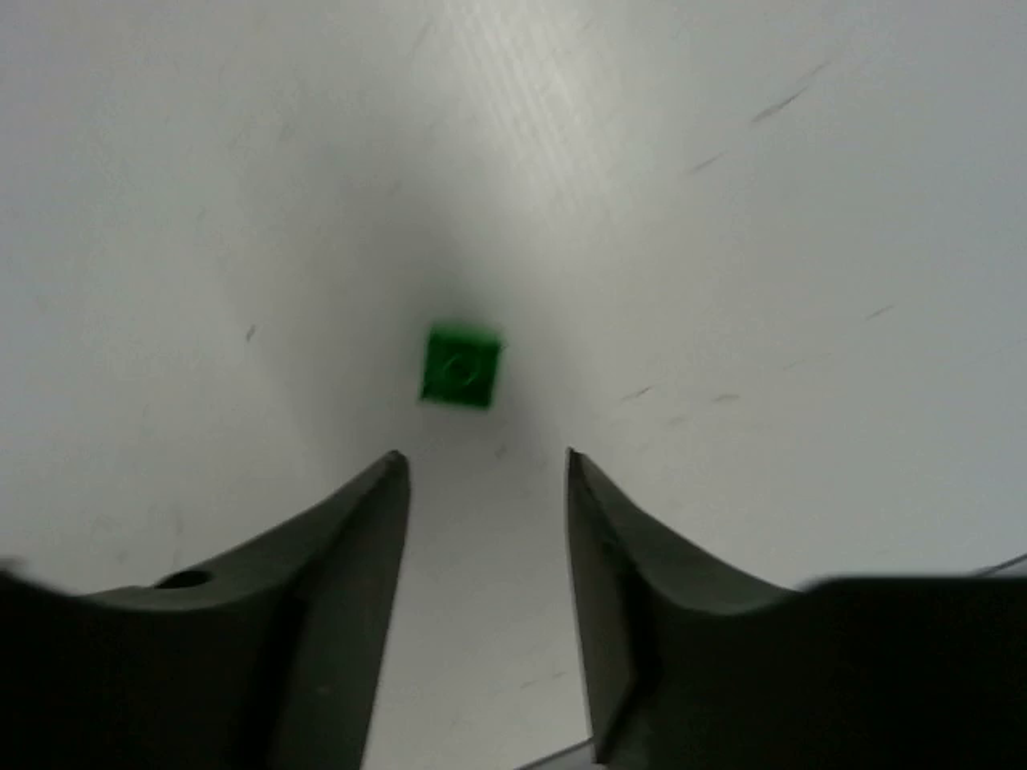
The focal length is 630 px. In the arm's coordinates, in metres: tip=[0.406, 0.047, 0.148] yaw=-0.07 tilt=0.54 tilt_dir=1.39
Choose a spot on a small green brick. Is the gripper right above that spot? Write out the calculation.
Small green brick: at (462, 366)
Going straight down, the gripper lands at: (481, 335)
Gap right in the image ≈ -0.008 m
Gap up in the image ≈ -0.014 m
Image right, in the arm's axes = (cos(yaw), sin(yaw)) = (cos(-0.07), sin(-0.07)) = (0.998, -0.070)
Image up, in the arm's axes = (-sin(yaw), cos(yaw)) = (0.070, 0.998)
Move = gap right * image right + gap up * image up = -0.008 * (0.998, -0.070) + (-0.014) * (0.070, 0.998) = (-0.009, -0.013) m
Target = tip + move = (0.406, 0.047) + (-0.009, -0.013) = (0.397, 0.034) m
Length of the move = sqrt((-0.009)^2 + (-0.013)^2) = 0.016 m
Lined up (within 0.02 m)? 0.016 < 0.02, so yes
